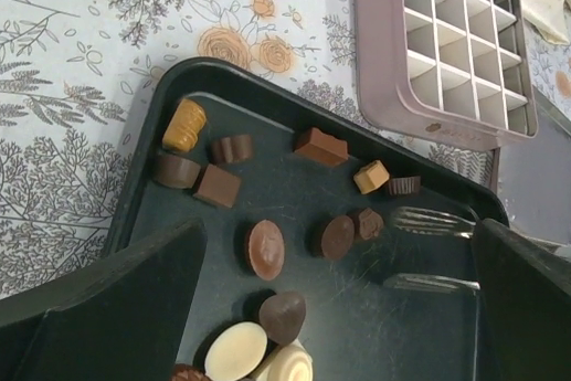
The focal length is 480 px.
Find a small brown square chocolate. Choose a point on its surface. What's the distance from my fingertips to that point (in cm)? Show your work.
Where the fingertips would meet: at (338, 226), depth: about 14.9 cm
Small brown square chocolate: at (218, 189), depth: about 28.6 cm
Ahead = object depth - fingertip depth = 28.6 - 14.9 = 13.7 cm
Right of the fingertips: about -7.5 cm
Down from the fingertips: about -0.5 cm
Total distance = sqrt(ahead^2 + right^2 + down^2) = sqrt(13.7^2 + (-7.5)^2 + (-0.5)^2) = 15.6 cm
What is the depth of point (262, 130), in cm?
33.5
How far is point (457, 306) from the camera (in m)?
0.423
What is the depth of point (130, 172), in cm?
25.2
